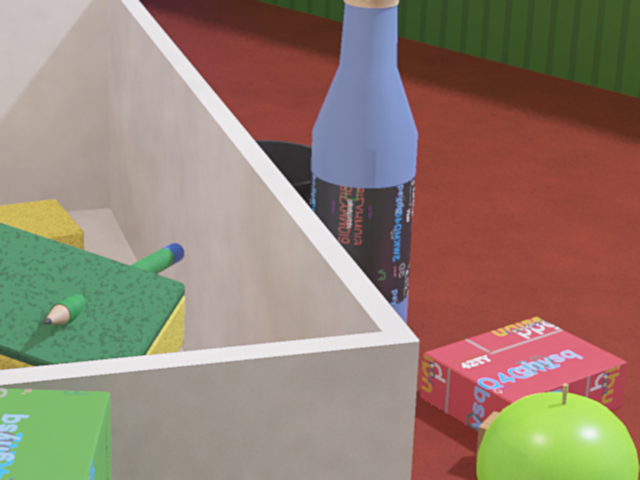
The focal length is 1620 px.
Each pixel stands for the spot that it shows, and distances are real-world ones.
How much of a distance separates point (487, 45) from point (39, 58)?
0.60 m

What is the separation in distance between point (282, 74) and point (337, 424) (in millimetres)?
954

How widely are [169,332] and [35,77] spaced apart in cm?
46.9

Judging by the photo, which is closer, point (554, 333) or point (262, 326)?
point (262, 326)

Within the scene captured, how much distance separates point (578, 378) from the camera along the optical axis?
88.5cm

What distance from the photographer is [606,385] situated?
902mm

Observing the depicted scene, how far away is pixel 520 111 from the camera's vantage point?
1438 millimetres

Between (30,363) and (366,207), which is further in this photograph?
(366,207)

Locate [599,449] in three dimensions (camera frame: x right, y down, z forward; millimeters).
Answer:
(129, 97, 746)

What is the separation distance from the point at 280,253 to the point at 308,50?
89.6 cm

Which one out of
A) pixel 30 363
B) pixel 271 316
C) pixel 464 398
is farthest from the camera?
pixel 464 398

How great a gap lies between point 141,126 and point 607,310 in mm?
322

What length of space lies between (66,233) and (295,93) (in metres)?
0.46

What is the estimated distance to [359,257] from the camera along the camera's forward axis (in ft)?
3.02

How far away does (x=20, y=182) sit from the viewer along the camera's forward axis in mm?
1145

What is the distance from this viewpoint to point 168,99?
941mm

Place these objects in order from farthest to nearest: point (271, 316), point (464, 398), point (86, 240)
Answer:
point (86, 240), point (464, 398), point (271, 316)

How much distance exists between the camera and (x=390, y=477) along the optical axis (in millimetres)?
612

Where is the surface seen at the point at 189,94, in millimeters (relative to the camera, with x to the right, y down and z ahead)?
(-72, -80, 886)

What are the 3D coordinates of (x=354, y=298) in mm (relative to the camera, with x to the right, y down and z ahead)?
(13, 23, 629)

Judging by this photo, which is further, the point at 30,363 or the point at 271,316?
the point at 271,316

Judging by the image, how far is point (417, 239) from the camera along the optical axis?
3.756 feet

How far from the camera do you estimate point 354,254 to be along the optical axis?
91.9 cm
